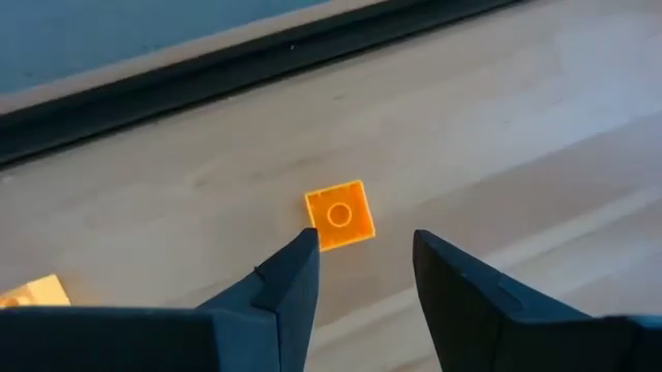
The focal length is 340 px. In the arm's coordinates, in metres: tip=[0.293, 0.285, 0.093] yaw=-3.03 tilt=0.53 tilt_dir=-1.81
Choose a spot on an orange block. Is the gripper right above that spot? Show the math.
Orange block: at (340, 216)
Where the gripper would land: (324, 243)
Gap right in the image ≈ 0.010 m
Gap up in the image ≈ 0.015 m
Image right, in the arm's axes = (cos(yaw), sin(yaw)) = (cos(-3.03), sin(-3.03)) = (-0.994, -0.111)
Image up, in the arm's axes = (-sin(yaw), cos(yaw)) = (0.111, -0.994)
Move = gap right × image right + gap up × image up = 0.010 × (-0.994, -0.111) + 0.015 × (0.111, -0.994) = (-0.008, -0.016) m
Goal = tip + move = (0.293, 0.285) + (-0.008, -0.016) = (0.285, 0.269) m
Distance to move = √((-0.008)² + (-0.016)²) = 0.018 m
Lined up (within 0.02 m)? 0.018 < 0.02, so yes
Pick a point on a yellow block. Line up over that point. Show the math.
Yellow block: at (31, 295)
Where the gripper would land: (324, 243)
Gap right in the image ≈ -0.142 m
Gap up in the image ≈ -0.023 m
Image right, in the arm's axes = (cos(yaw), sin(yaw)) = (cos(-3.03), sin(-3.03)) = (-0.994, -0.111)
Image up, in the arm's axes = (-sin(yaw), cos(yaw)) = (0.111, -0.994)
Move = gap right × image right + gap up × image up = -0.142 × (-0.994, -0.111) + (-0.023) × (0.111, -0.994) = (0.139, 0.039) m
Goal = tip + move = (0.293, 0.285) + (0.139, 0.039) = (0.432, 0.324) m
Distance to move = √(0.139² + 0.039²) = 0.144 m
Lined up already (within 0.02 m)? 0.144 ≥ 0.02, so no
